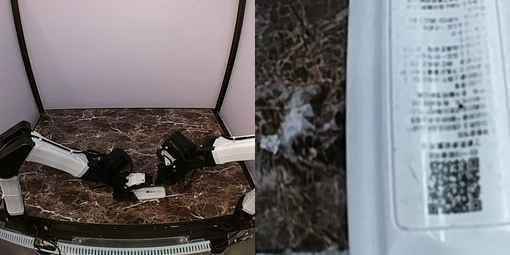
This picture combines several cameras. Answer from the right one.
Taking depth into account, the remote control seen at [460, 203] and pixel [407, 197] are 11 millimeters apart.
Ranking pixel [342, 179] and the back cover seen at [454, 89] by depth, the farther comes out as pixel [342, 179].
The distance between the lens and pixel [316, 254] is 106 millimeters.
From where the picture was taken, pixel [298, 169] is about 113 millimeters away.
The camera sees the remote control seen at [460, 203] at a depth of 81 millimeters.
